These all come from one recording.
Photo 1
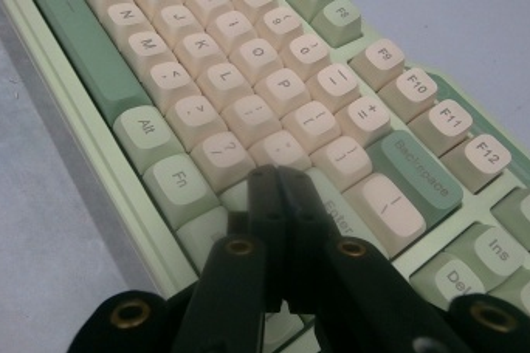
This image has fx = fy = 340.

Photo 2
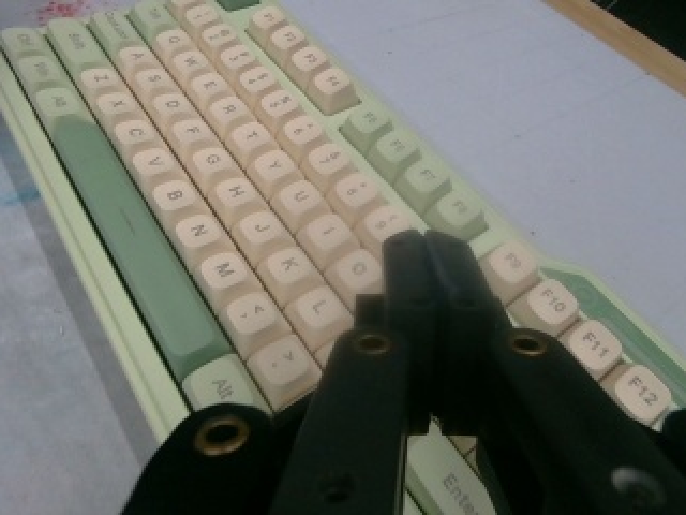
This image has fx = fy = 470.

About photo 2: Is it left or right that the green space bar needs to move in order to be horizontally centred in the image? right
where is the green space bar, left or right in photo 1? left
